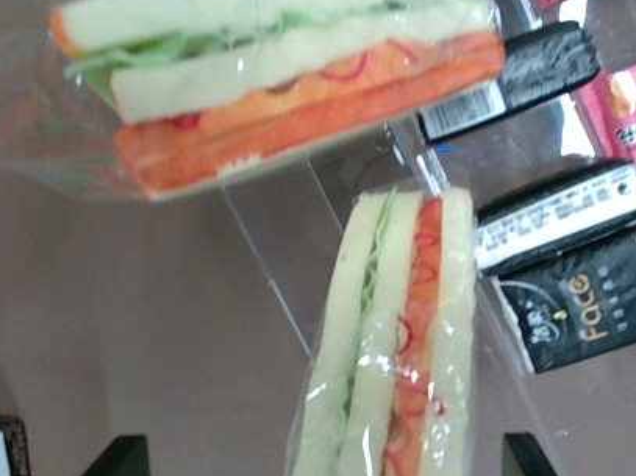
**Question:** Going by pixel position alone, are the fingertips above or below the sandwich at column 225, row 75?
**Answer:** Below

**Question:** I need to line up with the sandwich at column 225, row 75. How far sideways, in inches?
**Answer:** Left 1.1 in

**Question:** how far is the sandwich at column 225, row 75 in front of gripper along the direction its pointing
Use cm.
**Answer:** 1.6 cm

